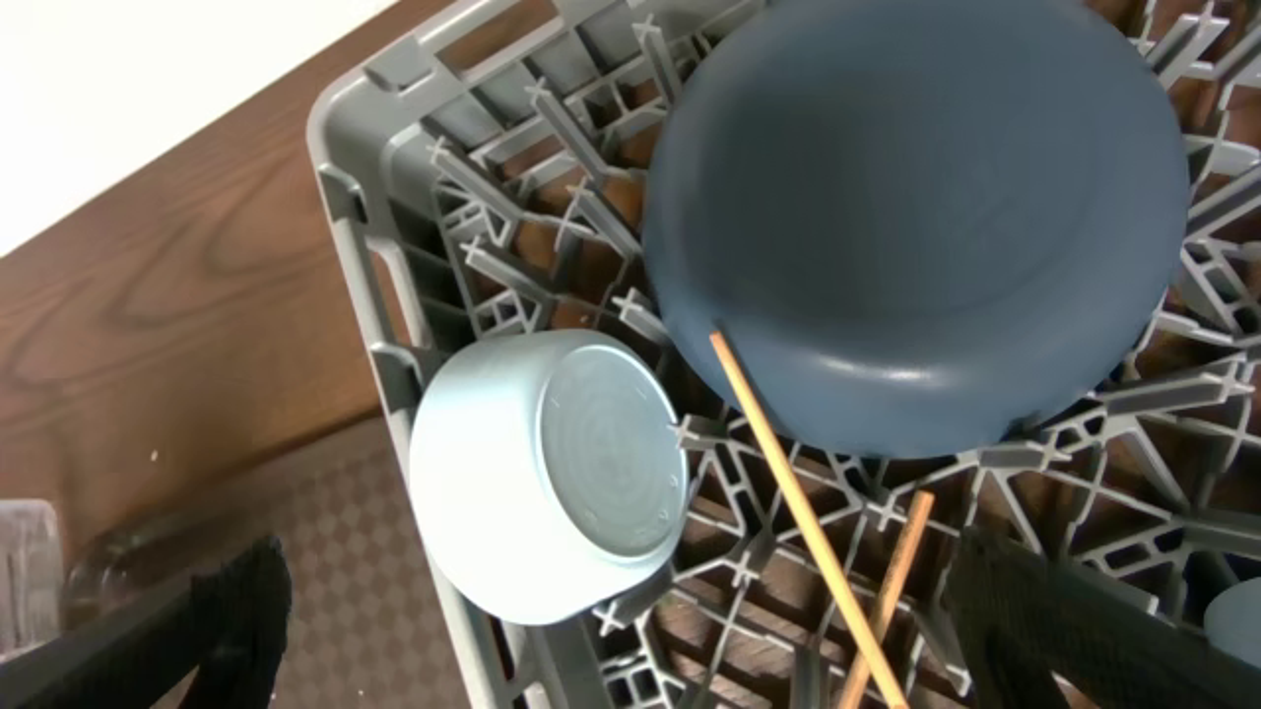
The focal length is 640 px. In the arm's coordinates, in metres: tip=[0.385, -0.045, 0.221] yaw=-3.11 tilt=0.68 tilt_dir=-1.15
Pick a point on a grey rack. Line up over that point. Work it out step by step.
Grey rack: pixel (422, 117)
Spot straight below the gripper: (763, 513)
Error right in the image ~ -0.164 m
Error up in the image ~ 0.201 m
Image right, in the arm's axes = (cos(yaw), sin(yaw)) = (cos(-3.11), sin(-3.11)) = (-1.000, -0.032)
Image up, in the arm's axes = (-sin(yaw), cos(yaw)) = (0.032, -1.000)
Move = error right * image right + error up * image up = -0.164 * (-1.000, -0.032) + 0.201 * (0.032, -1.000) = (0.170, -0.196) m
New position = tip + move = (0.385, -0.045) + (0.170, -0.196) = (0.555, -0.241) m
Length of the move = sqrt(0.170**2 + (-0.196)**2) = 0.259 m
Lined up before moving (within 0.02 m)? 0.259 >= 0.02, so no
